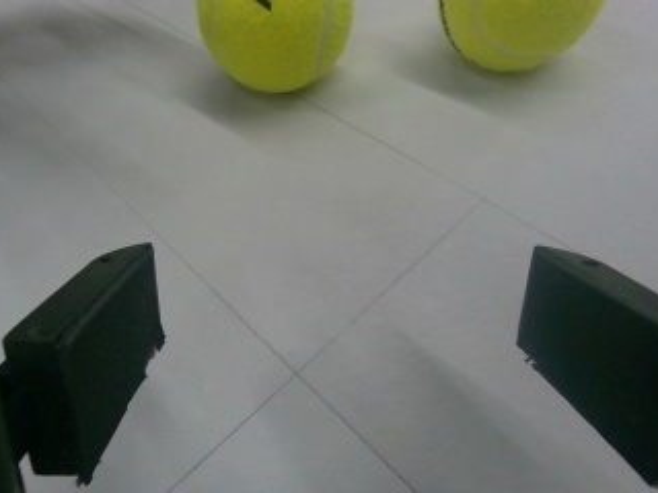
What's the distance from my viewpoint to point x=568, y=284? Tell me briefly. About 78mm from the camera.
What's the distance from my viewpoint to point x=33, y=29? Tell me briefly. It's roughly 253mm from the lens.
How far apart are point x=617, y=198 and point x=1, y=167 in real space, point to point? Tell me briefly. About 245mm apart.
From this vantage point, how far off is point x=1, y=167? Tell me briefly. Depth: 181mm.
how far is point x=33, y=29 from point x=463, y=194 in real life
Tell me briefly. Estimated: 265mm.
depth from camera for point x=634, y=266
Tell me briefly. 148mm from the camera.
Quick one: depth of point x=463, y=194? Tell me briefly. I'd say 169mm.
